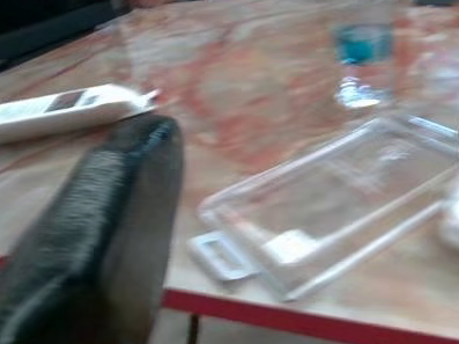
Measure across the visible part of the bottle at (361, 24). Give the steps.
Actual span ≈ 4.8 cm
Opposite edges: (334, 25), (391, 23)
Apparent span = √((391 − 334)² + (25 − 23)²) = 57 px
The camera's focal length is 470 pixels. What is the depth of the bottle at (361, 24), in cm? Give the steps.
Depth = focal length × actual span ÷ apparent span = 470 × 4.8 ÷ 57 = 39.6 cm
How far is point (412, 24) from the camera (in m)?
0.64
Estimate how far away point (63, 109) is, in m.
0.44
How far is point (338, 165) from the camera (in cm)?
34.0
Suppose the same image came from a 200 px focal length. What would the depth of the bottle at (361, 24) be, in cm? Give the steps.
Depth = focal length × actual span ÷ apparent span = 200 × 4.8 ÷ 57 = 16.8 cm
